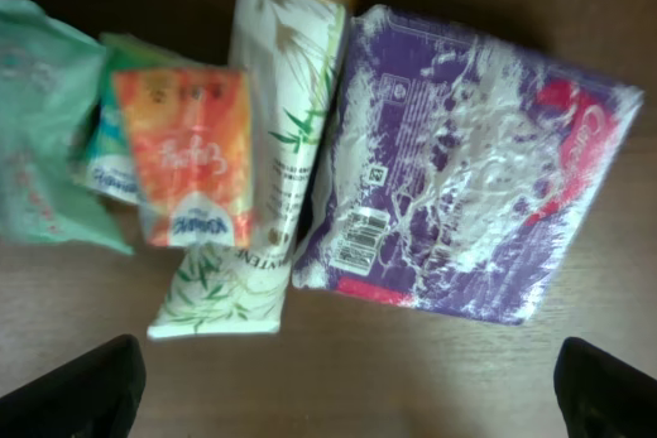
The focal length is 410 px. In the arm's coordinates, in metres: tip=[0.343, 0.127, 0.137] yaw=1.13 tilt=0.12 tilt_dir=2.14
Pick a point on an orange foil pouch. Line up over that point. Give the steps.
Orange foil pouch: pixel (185, 105)
Spot straight below the gripper: (333, 226)
Gap right in the image ≈ -0.055 m
Gap up in the image ≈ 0.051 m
Image right, in the arm's axes = (cos(yaw), sin(yaw)) = (cos(1.13), sin(1.13)) = (0.427, 0.904)
Image up, in the arm's axes = (-sin(yaw), cos(yaw)) = (-0.904, 0.427)
Move = gap right · image right + gap up · image up = -0.055 · (0.427, 0.904) + 0.051 · (-0.904, 0.427) = (-0.070, -0.028) m
Goal = tip + move = (0.343, 0.127) + (-0.070, -0.028) = (0.273, 0.099) m
Length of the move = √((-0.070)² + (-0.028)²) = 0.075 m
Already lined up (within 0.02 m)? 0.075 ≥ 0.02, so no
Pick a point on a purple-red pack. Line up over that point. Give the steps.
Purple-red pack: pixel (476, 136)
Spot straight below the gripper: (333, 226)
Gap right in the image ≈ 0.057 m
Gap up in the image ≈ 0.039 m
Image right, in the arm's axes = (cos(yaw), sin(yaw)) = (cos(1.13), sin(1.13)) = (0.427, 0.904)
Image up, in the arm's axes = (-sin(yaw), cos(yaw)) = (-0.904, 0.427)
Move = gap right · image right + gap up · image up = 0.057 · (0.427, 0.904) + 0.039 · (-0.904, 0.427) = (-0.011, 0.068) m
Goal = tip + move = (0.343, 0.127) + (-0.011, 0.068) = (0.332, 0.195) m
Length of the move = √((-0.011)² + 0.068²) = 0.069 m
Already lined up (within 0.02 m)? 0.069 ≥ 0.02, so no
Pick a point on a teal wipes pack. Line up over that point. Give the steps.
Teal wipes pack: pixel (24, 65)
Spot straight below the gripper: (333, 226)
Gap right in the image ≈ -0.122 m
Gap up in the image ≈ 0.065 m
Image right, in the arm's axes = (cos(yaw), sin(yaw)) = (cos(1.13), sin(1.13)) = (0.427, 0.904)
Image up, in the arm's axes = (-sin(yaw), cos(yaw)) = (-0.904, 0.427)
Move = gap right · image right + gap up · image up = -0.122 · (0.427, 0.904) + 0.065 · (-0.904, 0.427) = (-0.111, -0.083) m
Goal = tip + move = (0.343, 0.127) + (-0.111, -0.083) = (0.232, 0.044) m
Length of the move = √((-0.111)² + (-0.083)²) = 0.139 m
Already lined up (within 0.02 m)? 0.139 ≥ 0.02, so no
